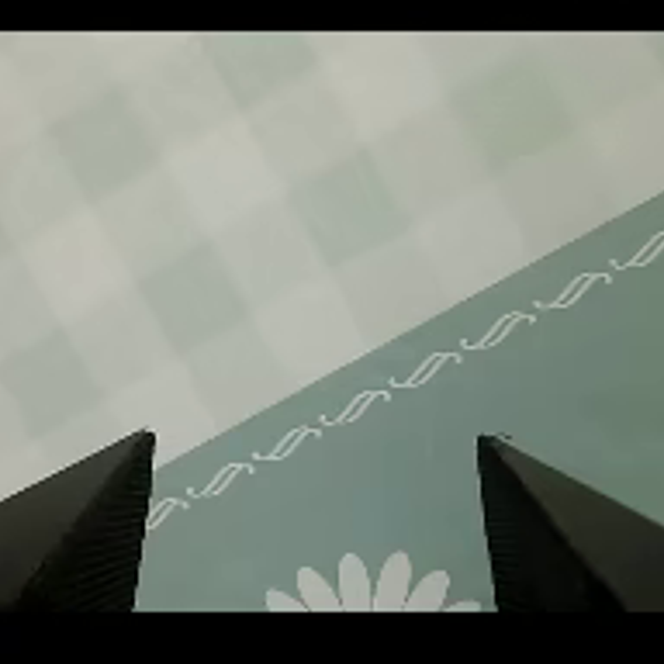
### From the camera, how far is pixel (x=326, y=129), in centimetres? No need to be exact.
35 cm

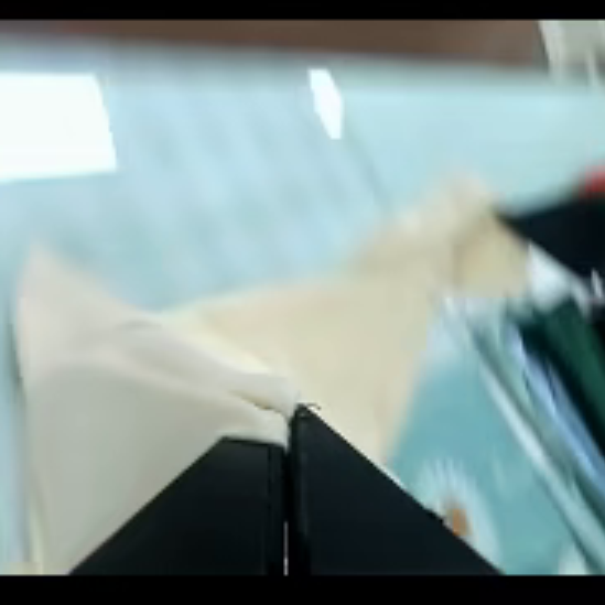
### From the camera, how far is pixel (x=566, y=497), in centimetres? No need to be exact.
94 cm

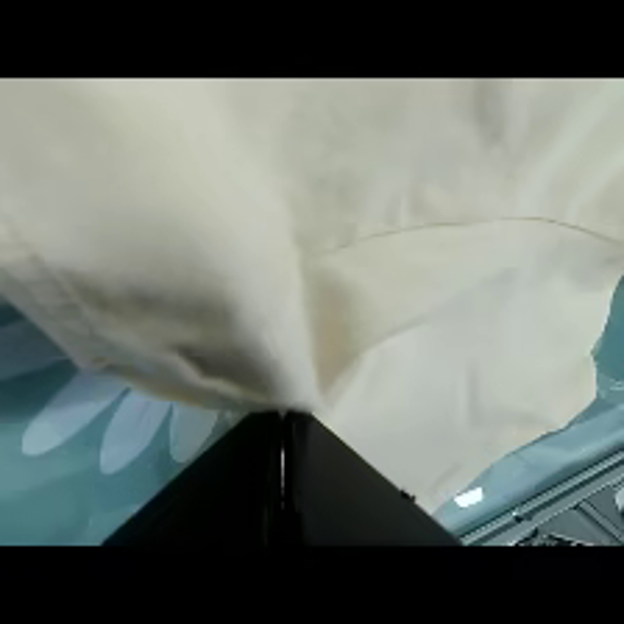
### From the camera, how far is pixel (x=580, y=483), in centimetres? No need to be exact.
42 cm

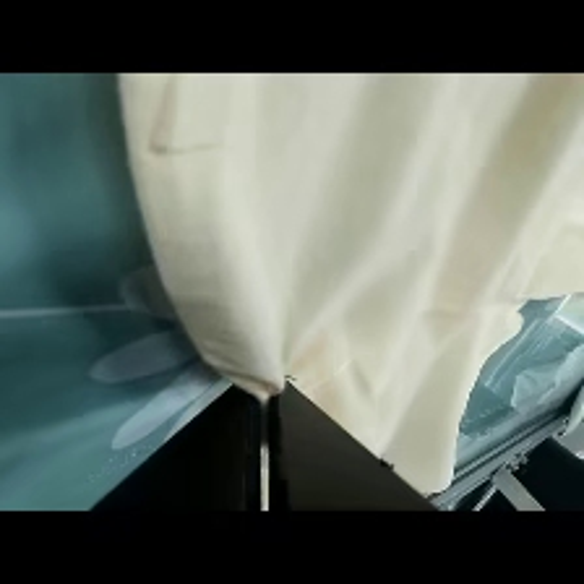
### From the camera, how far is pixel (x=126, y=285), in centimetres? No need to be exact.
12 cm

